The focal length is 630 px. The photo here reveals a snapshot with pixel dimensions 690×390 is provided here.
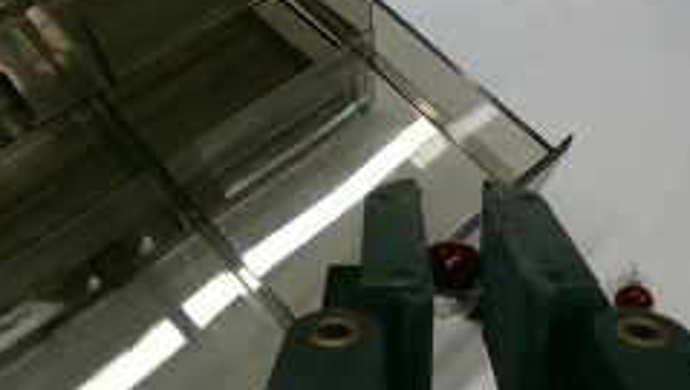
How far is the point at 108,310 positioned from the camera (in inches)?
7.64

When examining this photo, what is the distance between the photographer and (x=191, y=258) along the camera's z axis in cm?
20.3

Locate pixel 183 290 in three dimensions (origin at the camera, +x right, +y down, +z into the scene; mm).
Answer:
(-49, 29, 197)

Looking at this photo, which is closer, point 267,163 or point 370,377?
point 370,377

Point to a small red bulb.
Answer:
(451, 267)

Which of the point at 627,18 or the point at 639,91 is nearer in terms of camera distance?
the point at 639,91

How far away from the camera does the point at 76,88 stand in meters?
0.142

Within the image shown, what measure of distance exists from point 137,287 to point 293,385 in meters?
0.147

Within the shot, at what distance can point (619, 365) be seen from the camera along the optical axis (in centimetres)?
6.1

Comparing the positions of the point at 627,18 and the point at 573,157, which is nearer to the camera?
the point at 573,157

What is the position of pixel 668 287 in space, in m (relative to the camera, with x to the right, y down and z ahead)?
(0.104, 0.030, 0.193)

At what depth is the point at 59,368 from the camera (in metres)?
0.185

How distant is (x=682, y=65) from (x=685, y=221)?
0.252 ft

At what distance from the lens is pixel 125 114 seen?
0.754ft

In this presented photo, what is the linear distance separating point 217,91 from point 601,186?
0.143 metres

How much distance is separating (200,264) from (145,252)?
17mm

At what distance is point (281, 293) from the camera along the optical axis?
19.6cm

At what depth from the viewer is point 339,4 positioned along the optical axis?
18.8cm
